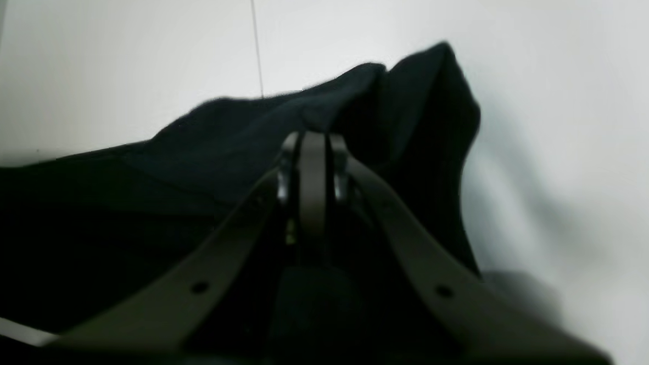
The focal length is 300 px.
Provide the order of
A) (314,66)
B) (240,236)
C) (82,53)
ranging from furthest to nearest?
(82,53) → (314,66) → (240,236)

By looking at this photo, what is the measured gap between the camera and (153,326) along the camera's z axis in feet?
0.15

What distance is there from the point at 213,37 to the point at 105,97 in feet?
0.51

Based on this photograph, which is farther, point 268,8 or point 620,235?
point 268,8

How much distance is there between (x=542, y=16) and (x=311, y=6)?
0.16 meters

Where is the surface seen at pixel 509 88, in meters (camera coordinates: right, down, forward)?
(0.116, -0.059, 0.190)

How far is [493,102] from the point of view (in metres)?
0.19

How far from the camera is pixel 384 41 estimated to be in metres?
0.22

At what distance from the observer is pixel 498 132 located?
191mm

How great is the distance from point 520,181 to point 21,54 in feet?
1.97

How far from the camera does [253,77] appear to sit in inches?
10.18

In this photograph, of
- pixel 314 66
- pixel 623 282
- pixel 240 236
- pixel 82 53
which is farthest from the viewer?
pixel 82 53

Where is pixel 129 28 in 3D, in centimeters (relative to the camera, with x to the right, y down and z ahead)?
(-21.0, -16.6, 31.9)

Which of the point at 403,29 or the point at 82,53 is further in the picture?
the point at 82,53

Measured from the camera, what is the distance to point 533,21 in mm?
187

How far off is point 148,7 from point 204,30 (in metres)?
0.09

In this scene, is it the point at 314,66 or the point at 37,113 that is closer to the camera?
the point at 314,66

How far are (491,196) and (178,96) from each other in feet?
0.92

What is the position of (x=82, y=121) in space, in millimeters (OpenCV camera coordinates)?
(-280, -70, 341)

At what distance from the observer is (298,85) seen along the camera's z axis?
9.54 inches

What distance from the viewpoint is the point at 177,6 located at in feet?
0.96

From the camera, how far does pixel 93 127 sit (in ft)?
1.09

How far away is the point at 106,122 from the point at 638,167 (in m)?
0.45
